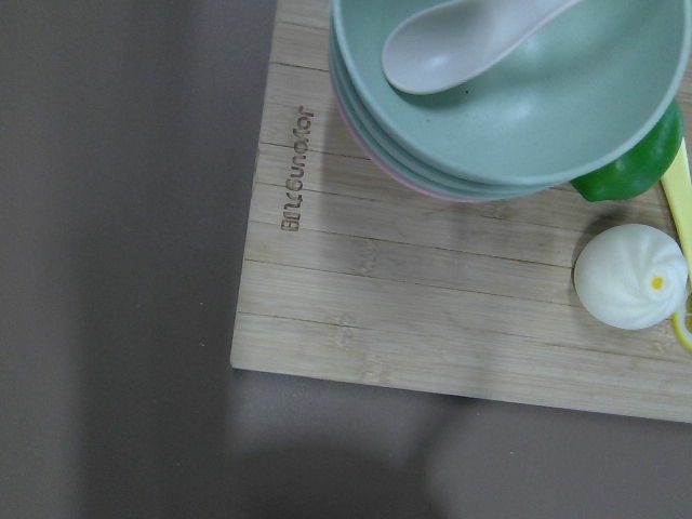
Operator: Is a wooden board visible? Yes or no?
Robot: yes
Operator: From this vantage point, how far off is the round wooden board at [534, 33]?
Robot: not in view
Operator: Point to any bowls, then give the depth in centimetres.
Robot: [508, 120], 23.0 cm
